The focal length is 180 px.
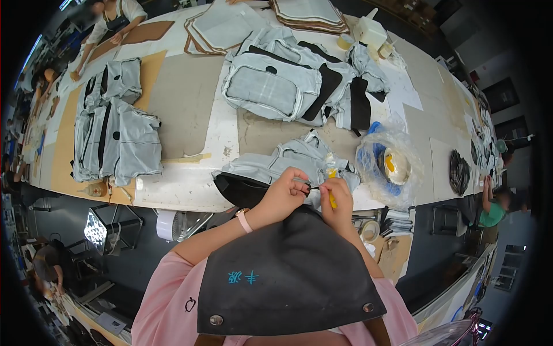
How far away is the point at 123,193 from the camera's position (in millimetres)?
541

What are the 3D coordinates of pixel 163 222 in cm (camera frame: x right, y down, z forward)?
(-45.3, 18.8, 62.2)

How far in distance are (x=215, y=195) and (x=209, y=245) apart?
1.057 ft

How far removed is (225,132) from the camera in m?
0.623

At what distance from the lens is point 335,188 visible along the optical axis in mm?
326

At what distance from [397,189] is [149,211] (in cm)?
175.7

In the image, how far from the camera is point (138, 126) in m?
0.458

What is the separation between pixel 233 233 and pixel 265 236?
0.067m

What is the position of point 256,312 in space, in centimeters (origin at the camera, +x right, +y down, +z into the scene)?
(-1.7, 14.9, 15.4)

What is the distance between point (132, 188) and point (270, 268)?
66.8 cm

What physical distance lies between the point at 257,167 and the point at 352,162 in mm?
370

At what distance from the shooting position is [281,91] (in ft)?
1.691

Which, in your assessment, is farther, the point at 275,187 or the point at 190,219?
the point at 190,219

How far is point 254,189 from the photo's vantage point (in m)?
0.449

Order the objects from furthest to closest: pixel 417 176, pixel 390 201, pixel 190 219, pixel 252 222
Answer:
pixel 190 219
pixel 390 201
pixel 417 176
pixel 252 222

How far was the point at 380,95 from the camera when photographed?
2.246 feet

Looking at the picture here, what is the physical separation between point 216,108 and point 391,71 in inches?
38.83

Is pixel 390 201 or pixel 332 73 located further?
pixel 390 201

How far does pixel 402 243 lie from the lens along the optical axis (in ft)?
2.146

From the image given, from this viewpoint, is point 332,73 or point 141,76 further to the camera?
point 141,76

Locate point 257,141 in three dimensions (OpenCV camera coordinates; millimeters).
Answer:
(-50, -127, 626)

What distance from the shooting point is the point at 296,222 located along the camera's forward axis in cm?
31.3

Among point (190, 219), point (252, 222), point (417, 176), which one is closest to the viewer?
point (252, 222)
